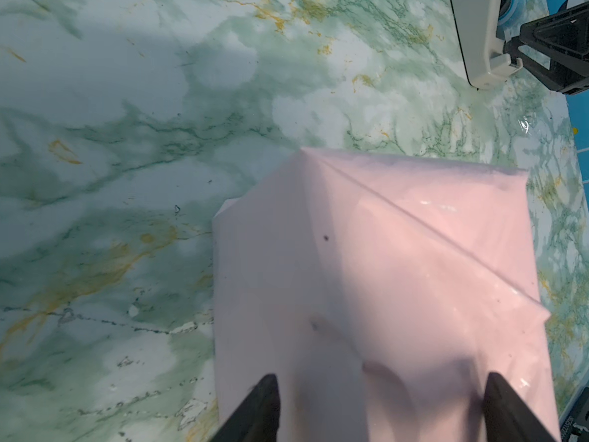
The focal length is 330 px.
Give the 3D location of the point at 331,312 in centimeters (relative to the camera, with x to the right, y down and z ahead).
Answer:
(1.0, 2.0, 8.1)

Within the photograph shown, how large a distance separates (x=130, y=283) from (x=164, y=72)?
0.316 ft

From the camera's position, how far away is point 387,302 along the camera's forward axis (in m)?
0.078

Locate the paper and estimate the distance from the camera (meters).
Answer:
[376,258], 0.080 meters

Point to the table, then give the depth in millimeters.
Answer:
(36, 129), 162 millimeters

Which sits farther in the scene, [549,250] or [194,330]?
[549,250]

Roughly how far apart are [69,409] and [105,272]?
4.8 cm

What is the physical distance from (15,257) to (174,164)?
0.211ft

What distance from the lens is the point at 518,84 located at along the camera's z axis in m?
0.383

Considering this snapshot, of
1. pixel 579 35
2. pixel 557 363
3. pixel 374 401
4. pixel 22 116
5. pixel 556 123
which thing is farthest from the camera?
pixel 556 123

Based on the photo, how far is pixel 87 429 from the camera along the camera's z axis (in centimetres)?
16.1

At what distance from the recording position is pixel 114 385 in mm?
166

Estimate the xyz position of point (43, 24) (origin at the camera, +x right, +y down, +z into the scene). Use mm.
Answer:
(-100, -77, 166)

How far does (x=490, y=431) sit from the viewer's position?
8.1cm

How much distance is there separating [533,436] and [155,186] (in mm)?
171

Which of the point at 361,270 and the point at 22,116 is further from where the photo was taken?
the point at 22,116

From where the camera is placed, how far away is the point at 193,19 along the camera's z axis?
19.4cm

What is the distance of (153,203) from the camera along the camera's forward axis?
178 millimetres

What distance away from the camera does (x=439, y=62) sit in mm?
299
